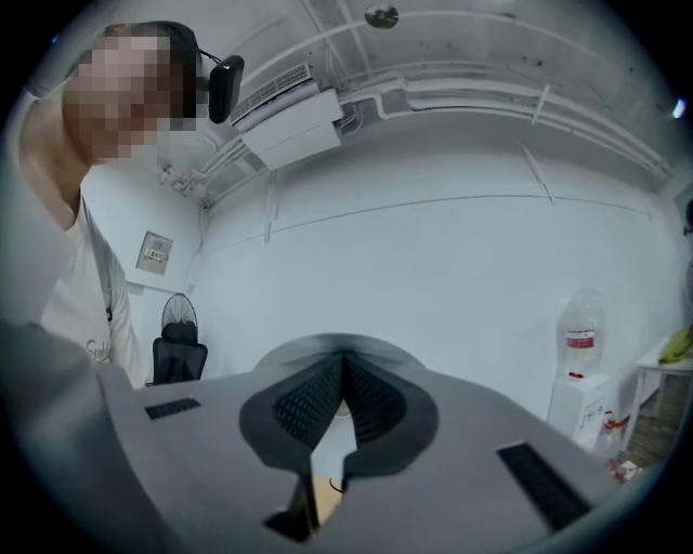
Operator: Between the point at (270, 154) and the point at (253, 237), what's the distance?
[A] 3 ft [B] 2 ft [C] 6 ft [D] 4 ft
Robot: A
Operator: ok so the point at (384, 325) and the point at (253, 237), which one is further away from the camera in this shot
[A] the point at (384, 325) [B] the point at (253, 237)
Robot: B
Operator: The point at (199, 275) — depth?
[A] 13 ft [B] 24 ft [C] 7 ft
Robot: C
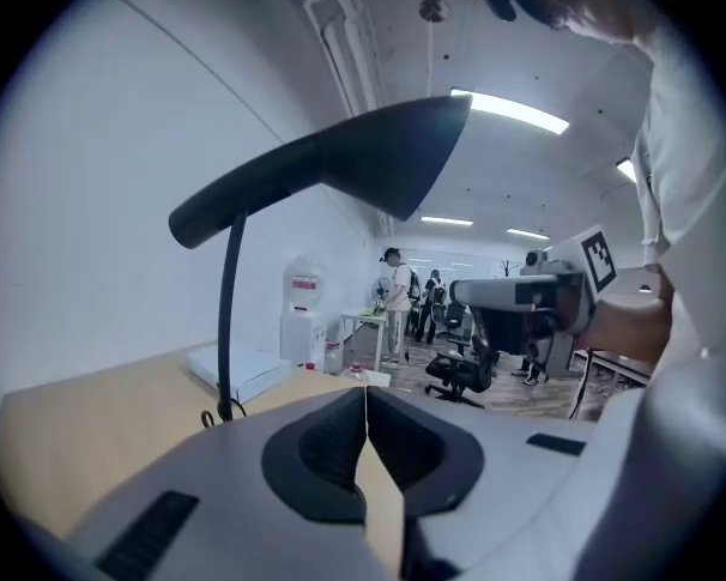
Operator: Between the point at (304, 236) and the point at (312, 327), what's the distance? Roughly is fine.
Robot: 3 ft
Operator: ok so the point at (512, 331) and the point at (312, 327), which one is further away from the camera in this shot
[A] the point at (312, 327) [B] the point at (512, 331)
Robot: A
Operator: The point at (346, 238) — depth?
[A] 15 ft [B] 6 ft [C] 24 ft [D] 9 ft
Robot: D
